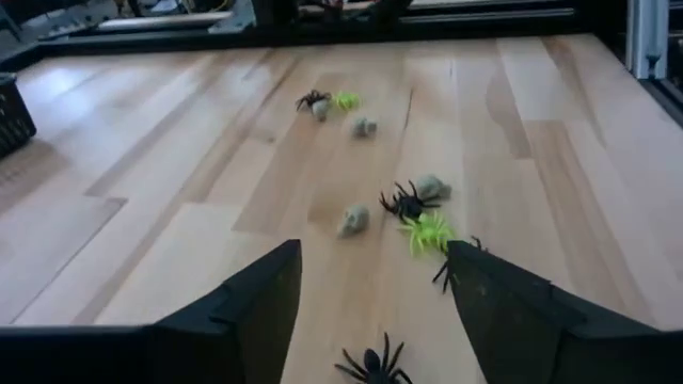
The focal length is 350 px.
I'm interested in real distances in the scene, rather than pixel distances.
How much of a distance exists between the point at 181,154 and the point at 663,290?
0.30 m

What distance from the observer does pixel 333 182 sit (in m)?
0.22

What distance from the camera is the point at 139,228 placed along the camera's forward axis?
0.21 metres

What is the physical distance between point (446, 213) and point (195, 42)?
0.42 meters

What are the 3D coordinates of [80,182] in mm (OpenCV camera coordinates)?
(-198, -9, 257)

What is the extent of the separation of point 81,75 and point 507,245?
52.2cm

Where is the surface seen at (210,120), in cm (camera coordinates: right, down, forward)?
(-11.9, -6.7, 30.7)

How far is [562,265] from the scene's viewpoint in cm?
16.1

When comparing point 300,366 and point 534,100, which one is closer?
point 300,366

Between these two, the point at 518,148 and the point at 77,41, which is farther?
the point at 77,41

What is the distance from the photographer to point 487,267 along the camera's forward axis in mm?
84

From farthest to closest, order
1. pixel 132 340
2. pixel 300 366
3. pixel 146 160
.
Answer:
pixel 146 160, pixel 300 366, pixel 132 340

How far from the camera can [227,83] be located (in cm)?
36.4

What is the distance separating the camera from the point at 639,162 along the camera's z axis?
20.6 cm

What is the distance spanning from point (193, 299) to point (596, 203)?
0.714ft

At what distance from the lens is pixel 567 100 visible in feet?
0.87

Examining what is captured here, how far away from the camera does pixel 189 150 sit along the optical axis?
0.896 ft

